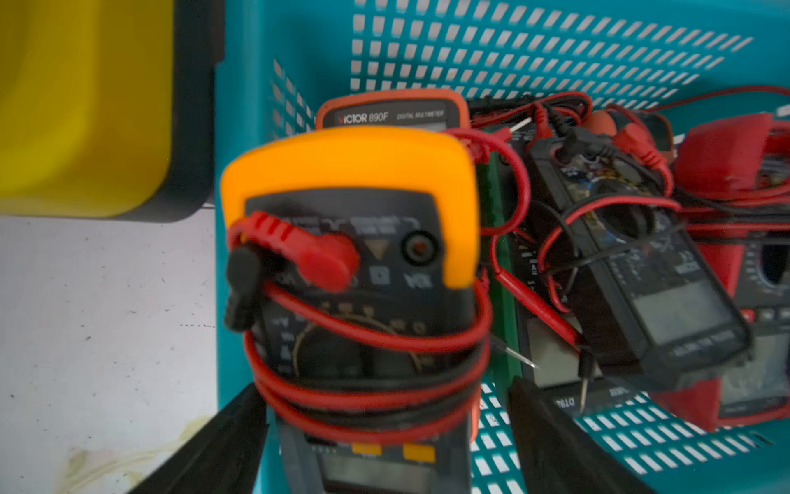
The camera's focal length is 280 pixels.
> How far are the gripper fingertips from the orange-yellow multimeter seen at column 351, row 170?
7.4 cm
